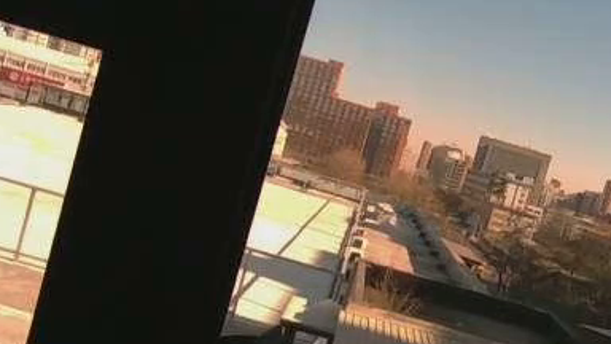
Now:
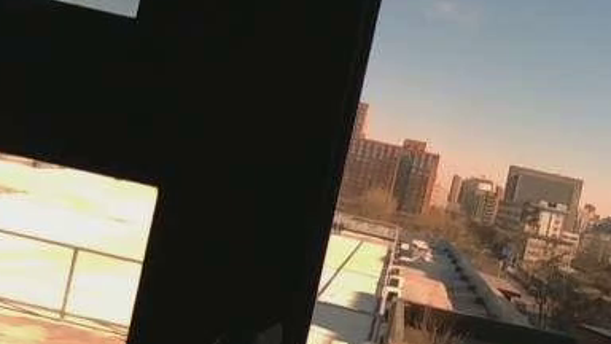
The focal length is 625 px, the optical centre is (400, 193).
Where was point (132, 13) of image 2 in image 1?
out of view
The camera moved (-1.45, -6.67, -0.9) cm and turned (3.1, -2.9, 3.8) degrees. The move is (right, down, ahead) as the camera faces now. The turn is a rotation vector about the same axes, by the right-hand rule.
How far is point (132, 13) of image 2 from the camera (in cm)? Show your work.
In image 1: out of view, so can't triangulate
Depth ~ 49.7 cm
